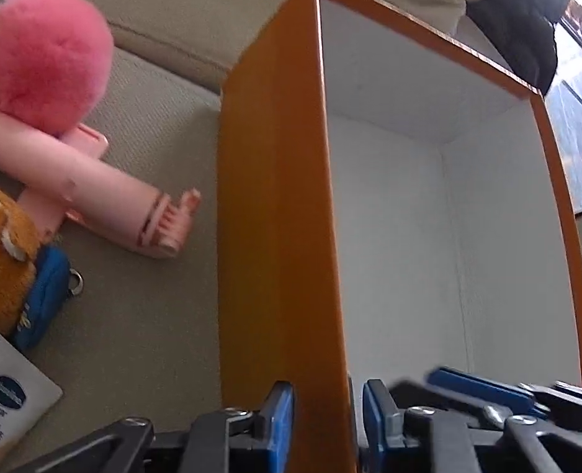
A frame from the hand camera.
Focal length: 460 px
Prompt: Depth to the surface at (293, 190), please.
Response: Maybe 19.2 centimeters.

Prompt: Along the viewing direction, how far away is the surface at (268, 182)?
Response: Estimated at 21.3 centimeters.

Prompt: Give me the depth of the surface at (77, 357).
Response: 21.1 centimeters from the camera.

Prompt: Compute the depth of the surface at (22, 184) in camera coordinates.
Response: Looks like 22.0 centimeters.

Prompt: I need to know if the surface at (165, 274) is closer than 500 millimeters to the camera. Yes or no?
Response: yes

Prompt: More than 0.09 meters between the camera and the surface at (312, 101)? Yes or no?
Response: yes

